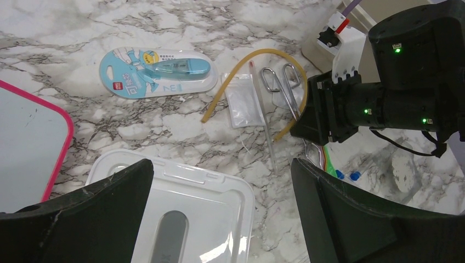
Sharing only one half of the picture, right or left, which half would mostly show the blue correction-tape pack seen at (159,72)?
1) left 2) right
1)
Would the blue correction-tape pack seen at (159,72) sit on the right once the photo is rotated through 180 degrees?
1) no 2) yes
2)
